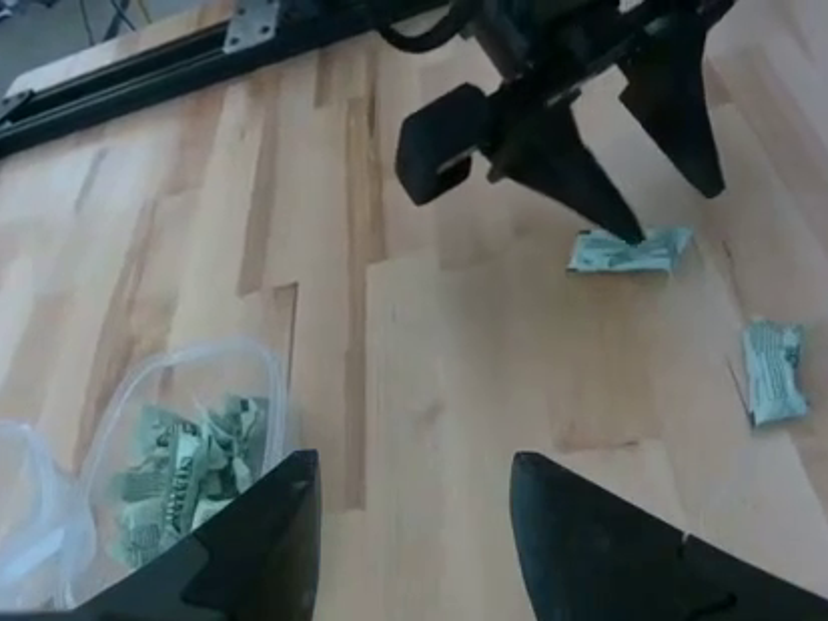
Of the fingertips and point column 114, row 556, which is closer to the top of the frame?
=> the fingertips
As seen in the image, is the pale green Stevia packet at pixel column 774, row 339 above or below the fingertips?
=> above
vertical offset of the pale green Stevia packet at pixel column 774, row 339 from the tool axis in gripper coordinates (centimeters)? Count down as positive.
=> 2.5
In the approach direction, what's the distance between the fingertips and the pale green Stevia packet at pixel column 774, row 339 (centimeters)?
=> 15.9
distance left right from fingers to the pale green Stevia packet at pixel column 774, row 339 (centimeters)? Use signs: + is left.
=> -16.2
